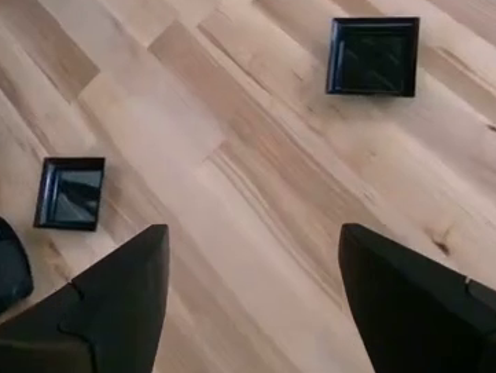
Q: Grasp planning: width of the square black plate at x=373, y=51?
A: About 2.4 in, judging by the image.
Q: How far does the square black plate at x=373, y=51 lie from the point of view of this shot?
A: Depth: 13.0 in.
